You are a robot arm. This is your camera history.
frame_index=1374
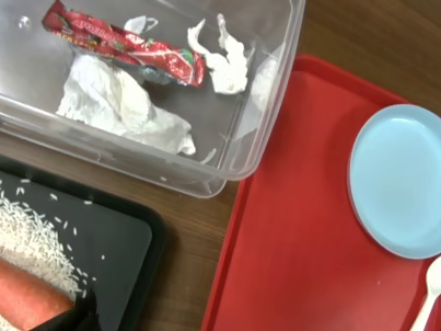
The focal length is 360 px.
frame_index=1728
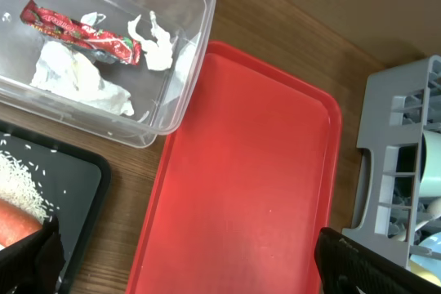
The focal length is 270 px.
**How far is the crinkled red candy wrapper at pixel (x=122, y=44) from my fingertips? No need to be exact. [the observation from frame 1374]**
Roughly 30 cm.

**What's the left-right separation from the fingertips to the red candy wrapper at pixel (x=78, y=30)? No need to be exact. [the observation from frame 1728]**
Left 13 cm.

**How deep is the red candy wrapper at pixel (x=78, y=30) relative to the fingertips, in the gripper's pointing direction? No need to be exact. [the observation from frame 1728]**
Roughly 26 cm.

